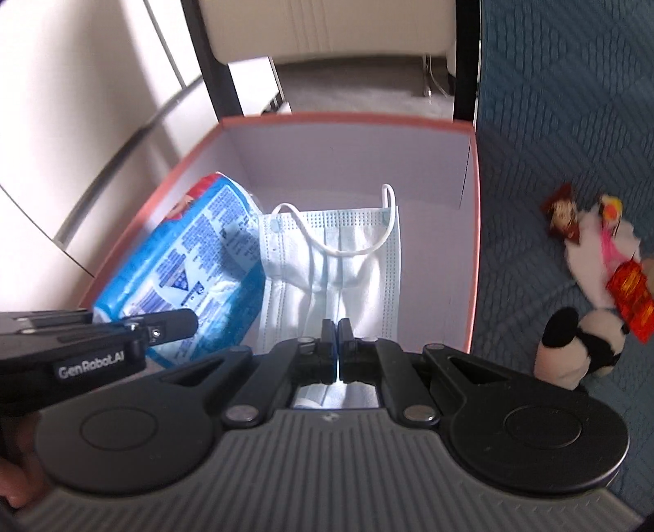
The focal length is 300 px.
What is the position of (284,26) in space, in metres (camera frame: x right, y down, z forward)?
(-0.053, -0.245, 0.258)

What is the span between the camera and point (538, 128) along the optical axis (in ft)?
0.738

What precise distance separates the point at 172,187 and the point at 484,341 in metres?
0.368

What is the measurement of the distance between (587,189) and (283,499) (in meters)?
0.378

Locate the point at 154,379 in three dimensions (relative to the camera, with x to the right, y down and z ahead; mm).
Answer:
(-46, 32, 62)

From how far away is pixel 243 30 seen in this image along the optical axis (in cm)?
27.2

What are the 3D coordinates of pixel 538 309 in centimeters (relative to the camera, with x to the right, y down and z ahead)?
(20.8, 5.8, 25.0)

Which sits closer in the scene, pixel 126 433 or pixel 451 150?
pixel 126 433

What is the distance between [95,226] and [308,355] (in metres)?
0.442

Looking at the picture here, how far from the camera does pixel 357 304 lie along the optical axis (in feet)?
0.557

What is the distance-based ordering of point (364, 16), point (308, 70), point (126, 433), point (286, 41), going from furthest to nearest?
point (308, 70) → point (286, 41) → point (364, 16) → point (126, 433)

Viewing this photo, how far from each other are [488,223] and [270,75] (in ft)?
2.395

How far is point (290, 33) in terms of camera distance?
0.263m

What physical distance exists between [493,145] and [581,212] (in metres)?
0.144

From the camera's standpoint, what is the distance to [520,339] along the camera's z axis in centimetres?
24.0

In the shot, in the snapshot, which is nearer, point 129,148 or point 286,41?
point 286,41

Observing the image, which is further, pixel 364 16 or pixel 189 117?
pixel 189 117

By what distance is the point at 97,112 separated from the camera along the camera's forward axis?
310 millimetres

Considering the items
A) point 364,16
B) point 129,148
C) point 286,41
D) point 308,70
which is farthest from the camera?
point 308,70

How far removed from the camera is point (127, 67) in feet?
1.087

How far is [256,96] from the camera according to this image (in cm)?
69.8

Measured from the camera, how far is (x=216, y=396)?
62 millimetres

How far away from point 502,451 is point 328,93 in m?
1.616
